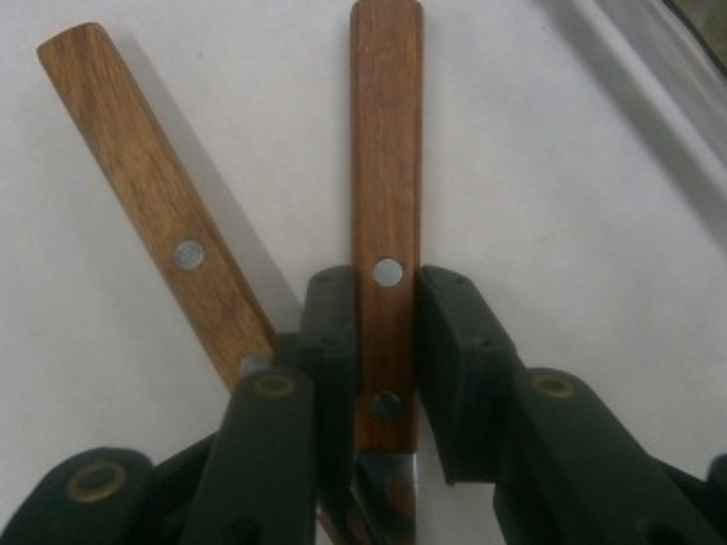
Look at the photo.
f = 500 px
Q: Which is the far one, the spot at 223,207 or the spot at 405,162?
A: spot at 223,207
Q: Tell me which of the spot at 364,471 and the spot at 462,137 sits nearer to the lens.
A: spot at 364,471
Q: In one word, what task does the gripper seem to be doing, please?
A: Grasping
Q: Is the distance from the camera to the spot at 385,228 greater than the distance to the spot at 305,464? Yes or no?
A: yes
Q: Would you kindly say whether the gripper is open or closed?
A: The gripper is closed on a wooden handle.
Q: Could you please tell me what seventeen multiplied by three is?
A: It is fifty-one.
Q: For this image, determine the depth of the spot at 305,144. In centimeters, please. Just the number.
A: 11.6
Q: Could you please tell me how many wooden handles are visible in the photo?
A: There are two wooden handles.
